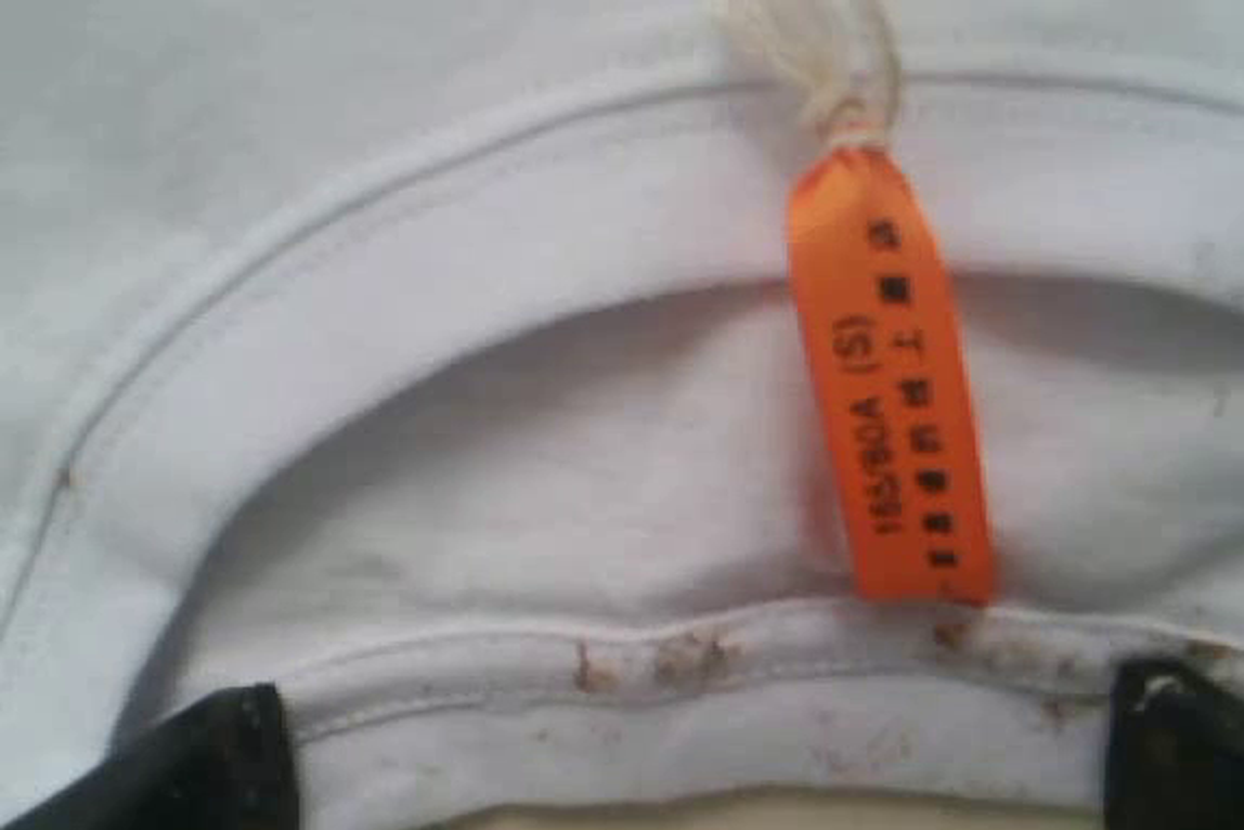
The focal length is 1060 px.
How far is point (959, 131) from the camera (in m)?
0.092
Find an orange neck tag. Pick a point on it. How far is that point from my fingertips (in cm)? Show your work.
Where the fingertips would meet: pixel (704, 758), depth ≈ 12.0 cm
Orange neck tag: pixel (870, 276), depth ≈ 8.8 cm
Ahead = object depth - fingertip depth = 8.8 - 12.0 = -3.2 cm
Right of the fingertips ≈ 1.3 cm
Down from the fingertips ≈ -4.8 cm
Total distance = √(ahead² + right² + down²) = √((-3.2)² + 1.3² + (-4.8)²) = 5.9 cm
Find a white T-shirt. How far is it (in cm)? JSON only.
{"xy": [406, 410], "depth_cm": 9.9}
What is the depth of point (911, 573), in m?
0.105
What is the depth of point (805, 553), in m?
0.108
